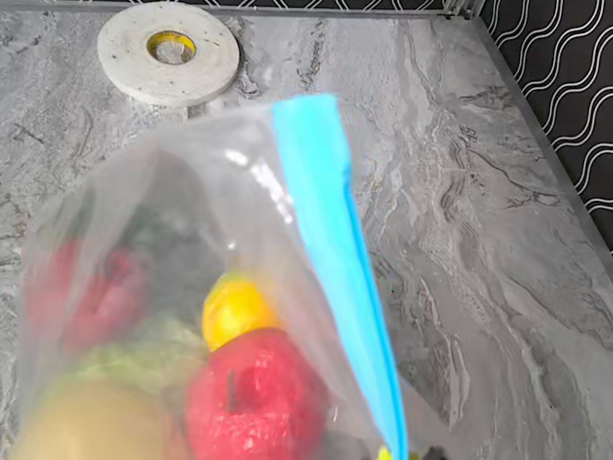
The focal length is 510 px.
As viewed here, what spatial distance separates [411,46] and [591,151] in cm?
23.6

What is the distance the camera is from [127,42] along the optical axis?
488mm

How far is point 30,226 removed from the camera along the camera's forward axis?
15.80 inches

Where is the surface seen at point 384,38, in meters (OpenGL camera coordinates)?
(0.093, 0.210, -0.569)

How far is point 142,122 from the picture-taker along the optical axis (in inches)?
18.14

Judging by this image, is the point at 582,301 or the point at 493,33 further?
the point at 493,33

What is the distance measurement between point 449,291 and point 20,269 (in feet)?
1.04

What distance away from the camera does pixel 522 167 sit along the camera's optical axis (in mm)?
513

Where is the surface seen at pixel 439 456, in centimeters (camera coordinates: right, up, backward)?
(2.4, -3.8, -8.9)

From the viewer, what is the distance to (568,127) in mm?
542

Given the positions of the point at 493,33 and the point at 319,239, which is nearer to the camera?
the point at 319,239

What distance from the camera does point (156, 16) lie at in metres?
0.51

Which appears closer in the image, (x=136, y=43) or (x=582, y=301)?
(x=582, y=301)

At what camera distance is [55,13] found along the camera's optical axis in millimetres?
503

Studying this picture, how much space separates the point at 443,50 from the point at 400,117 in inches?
5.14

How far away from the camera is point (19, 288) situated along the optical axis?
38.1 centimetres

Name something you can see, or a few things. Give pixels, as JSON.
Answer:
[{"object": "blue zipper", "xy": [338, 247]}]

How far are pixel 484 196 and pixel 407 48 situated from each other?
7.78 inches
